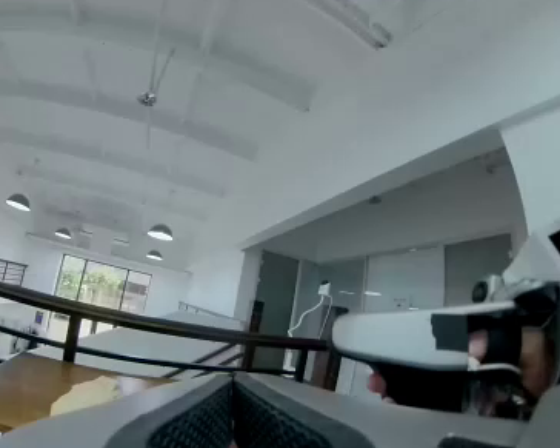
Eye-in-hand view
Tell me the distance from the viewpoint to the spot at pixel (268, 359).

3832 mm

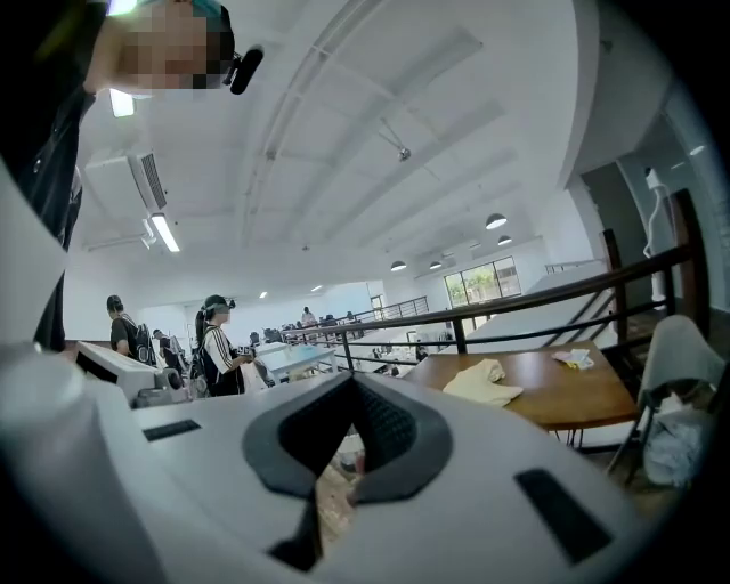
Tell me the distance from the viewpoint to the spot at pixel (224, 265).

3717 mm

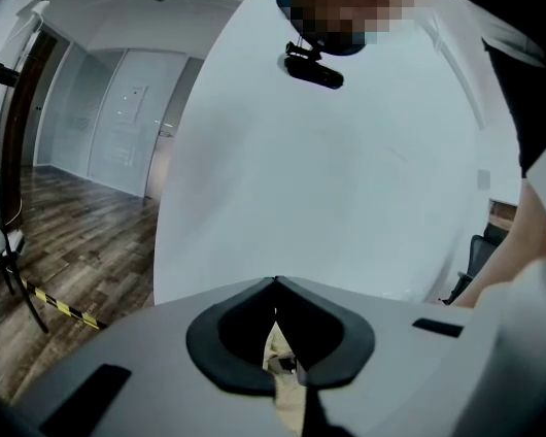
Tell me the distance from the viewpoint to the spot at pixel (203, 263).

416 mm

